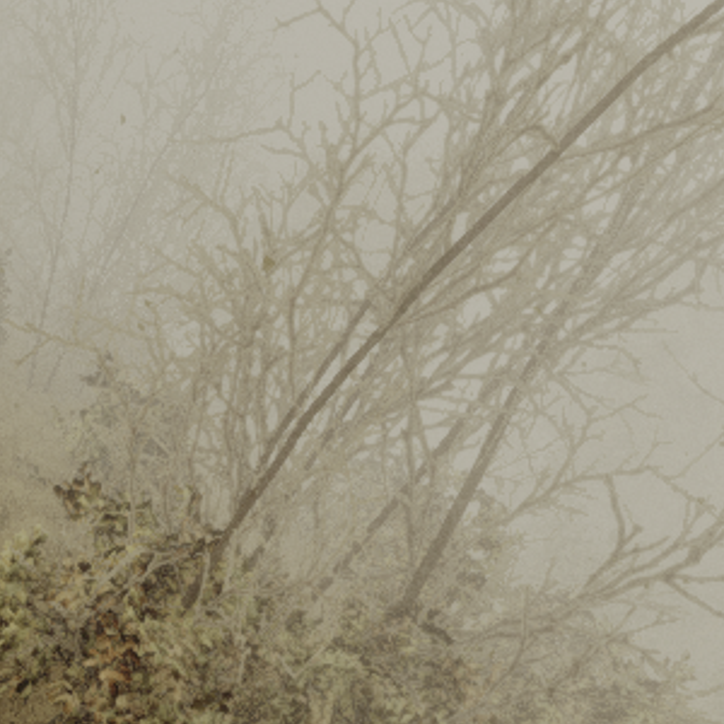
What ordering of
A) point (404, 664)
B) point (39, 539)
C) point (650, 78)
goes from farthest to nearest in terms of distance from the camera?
point (404, 664) → point (650, 78) → point (39, 539)

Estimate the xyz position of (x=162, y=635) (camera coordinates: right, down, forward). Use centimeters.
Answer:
(-152, 210, 553)

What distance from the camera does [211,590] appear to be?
6.22 meters

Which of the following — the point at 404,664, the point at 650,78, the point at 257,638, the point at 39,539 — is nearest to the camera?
the point at 39,539

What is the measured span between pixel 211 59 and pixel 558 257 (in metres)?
13.9

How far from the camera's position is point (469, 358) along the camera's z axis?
27.6 feet

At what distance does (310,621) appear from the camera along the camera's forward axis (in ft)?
27.7

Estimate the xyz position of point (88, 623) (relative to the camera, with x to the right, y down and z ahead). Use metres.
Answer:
(-2.20, 2.11, 5.71)

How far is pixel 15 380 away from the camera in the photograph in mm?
18640

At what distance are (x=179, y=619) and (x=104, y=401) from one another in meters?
6.70

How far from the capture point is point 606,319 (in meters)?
8.57

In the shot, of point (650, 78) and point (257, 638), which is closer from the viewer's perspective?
point (650, 78)

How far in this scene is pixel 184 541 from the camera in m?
6.40

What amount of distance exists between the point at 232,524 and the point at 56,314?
15.6m

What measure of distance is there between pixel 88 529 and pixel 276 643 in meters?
3.13

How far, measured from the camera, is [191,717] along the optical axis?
562cm

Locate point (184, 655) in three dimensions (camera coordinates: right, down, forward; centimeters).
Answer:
(-139, 231, 568)

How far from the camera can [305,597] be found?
5036mm

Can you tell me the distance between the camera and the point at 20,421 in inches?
580

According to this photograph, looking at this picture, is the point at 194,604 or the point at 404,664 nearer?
the point at 194,604

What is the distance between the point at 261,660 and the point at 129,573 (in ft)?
8.75

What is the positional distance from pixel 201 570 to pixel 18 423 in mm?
10376
